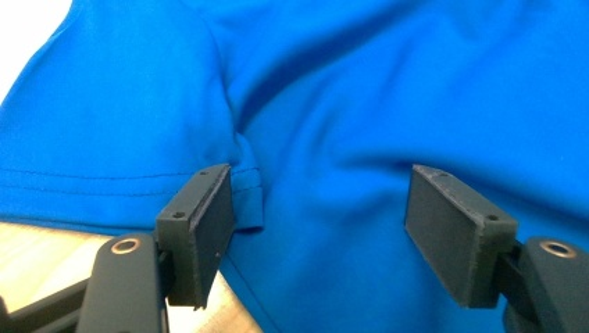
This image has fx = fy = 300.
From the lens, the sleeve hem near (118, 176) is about 10.4 cm away.
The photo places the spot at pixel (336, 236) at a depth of 9.5 cm.
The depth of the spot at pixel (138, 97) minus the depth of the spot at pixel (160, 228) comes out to 6.1 cm.
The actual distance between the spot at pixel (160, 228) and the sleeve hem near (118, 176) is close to 5.2 cm.
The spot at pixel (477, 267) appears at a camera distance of 6.5 cm.
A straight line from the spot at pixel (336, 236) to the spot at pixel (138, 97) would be 9.9 cm long.
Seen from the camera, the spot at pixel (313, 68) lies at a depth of 13.4 cm.
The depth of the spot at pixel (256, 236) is 9.6 cm.
